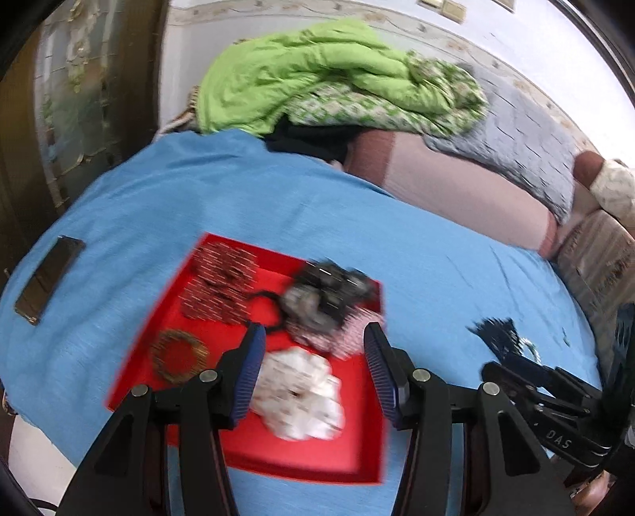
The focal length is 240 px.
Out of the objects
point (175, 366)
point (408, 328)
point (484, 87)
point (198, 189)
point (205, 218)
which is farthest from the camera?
point (484, 87)

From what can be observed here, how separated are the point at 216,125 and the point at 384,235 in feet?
1.714

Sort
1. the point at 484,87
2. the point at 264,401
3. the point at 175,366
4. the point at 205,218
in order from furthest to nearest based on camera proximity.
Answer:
the point at 484,87, the point at 205,218, the point at 175,366, the point at 264,401

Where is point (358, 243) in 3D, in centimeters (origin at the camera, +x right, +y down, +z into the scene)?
(7.1, -3.7, 40.5)

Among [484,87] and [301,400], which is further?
[484,87]

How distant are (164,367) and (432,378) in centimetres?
22.2

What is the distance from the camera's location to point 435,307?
1.113ft

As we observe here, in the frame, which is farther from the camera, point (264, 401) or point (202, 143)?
point (202, 143)

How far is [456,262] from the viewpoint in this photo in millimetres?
440

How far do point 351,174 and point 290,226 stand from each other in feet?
1.113

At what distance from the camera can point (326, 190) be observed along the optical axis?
0.510 m

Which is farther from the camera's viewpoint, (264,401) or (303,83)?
(303,83)

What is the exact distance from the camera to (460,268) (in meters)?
0.431

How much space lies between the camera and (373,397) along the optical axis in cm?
20.9

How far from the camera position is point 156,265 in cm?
27.0

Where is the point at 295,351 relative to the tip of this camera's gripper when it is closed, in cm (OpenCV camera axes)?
(-1.8, 4.0, 7.3)

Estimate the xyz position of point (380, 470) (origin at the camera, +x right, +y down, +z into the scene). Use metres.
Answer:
(0.053, 0.169, 0.143)

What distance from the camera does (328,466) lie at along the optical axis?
0.161m

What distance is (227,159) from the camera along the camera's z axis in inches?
19.54

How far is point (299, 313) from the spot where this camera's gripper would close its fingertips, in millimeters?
104

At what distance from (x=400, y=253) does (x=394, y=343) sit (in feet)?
0.614

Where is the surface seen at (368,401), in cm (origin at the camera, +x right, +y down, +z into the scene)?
(5.3, 13.5, 21.2)

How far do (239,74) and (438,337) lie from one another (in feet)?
2.493

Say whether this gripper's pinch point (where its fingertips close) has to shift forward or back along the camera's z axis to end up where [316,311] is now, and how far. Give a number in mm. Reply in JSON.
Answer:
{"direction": "forward", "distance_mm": 94}

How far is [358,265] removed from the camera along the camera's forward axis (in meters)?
0.367

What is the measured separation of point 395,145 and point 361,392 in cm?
57.5

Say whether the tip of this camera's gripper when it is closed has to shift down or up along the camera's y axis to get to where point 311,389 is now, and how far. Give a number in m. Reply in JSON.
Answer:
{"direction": "down", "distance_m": 0.073}
